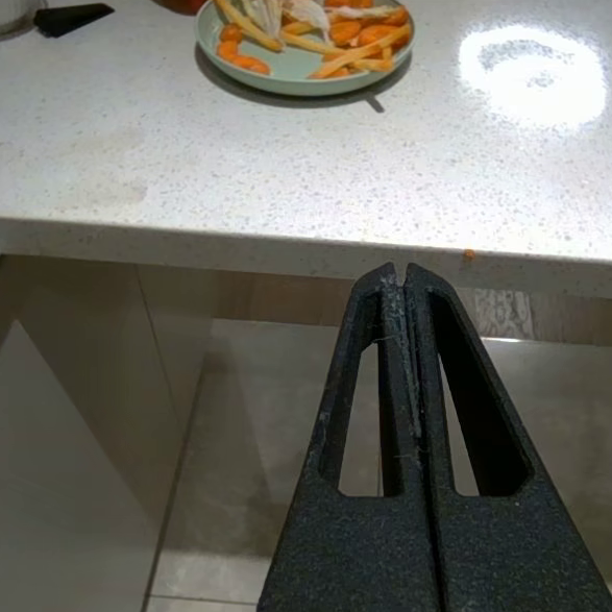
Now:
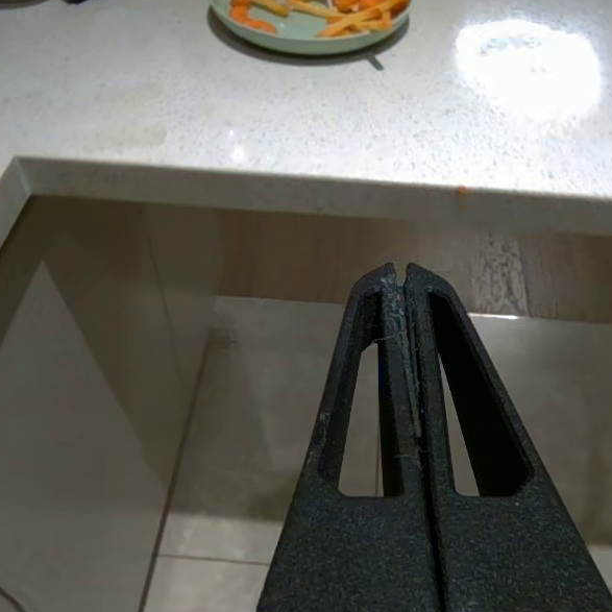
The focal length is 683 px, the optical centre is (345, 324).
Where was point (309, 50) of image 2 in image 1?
[303, 91]
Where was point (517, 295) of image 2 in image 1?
[522, 317]
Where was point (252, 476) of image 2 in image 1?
[249, 510]
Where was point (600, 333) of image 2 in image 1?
[607, 356]
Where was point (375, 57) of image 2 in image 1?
[375, 98]
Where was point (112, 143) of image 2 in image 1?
[87, 200]
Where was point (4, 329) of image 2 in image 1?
out of view
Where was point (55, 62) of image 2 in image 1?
[30, 104]
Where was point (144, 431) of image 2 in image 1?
[134, 473]
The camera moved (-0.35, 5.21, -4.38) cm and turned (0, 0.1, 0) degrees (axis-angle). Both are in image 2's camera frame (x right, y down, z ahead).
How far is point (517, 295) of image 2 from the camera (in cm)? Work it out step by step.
In image 1: (522, 317)
Lens distortion: small
With the camera's turn undone = (522, 317) rotated by (0, -0.1, 0) degrees = (521, 317)
Parallax in y = 317 - 295 = 22 px
Pixels from centre = 317 - 324 = -7 px
Depth = (focal length * move down - pixels from centre * move ahead) / parallax = (683 * 5.21 - (-7) * (-4.38)) / 22 = (3558.43 - 30.66) / 22 = 3527.77 / 22 = 160.4 cm
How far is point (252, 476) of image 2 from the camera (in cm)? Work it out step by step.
In image 1: (249, 510)
Lens distortion: small
With the camera's turn undone = (249, 510) rotated by (0, -0.1, 0) degrees = (248, 510)
Parallax in y = 510 - 476 = 34 px
Pixels from centre = 510 - 324 = 186 px
Depth = (focal length * move down - pixels from centre * move ahead) / parallax = (683 * 5.21 - 186 * (-4.38)) / 34 = (3558.43 - (-814.68)) / 34 = 4373.11 / 34 = 128.6 cm
